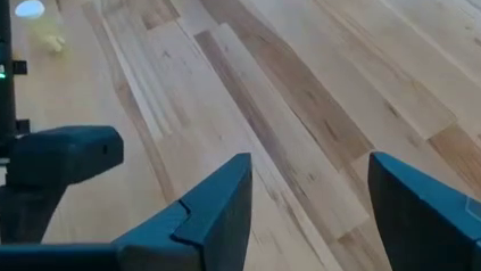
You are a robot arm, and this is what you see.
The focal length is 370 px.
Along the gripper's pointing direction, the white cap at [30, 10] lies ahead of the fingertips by 29.6 cm.
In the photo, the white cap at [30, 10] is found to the left of the gripper.
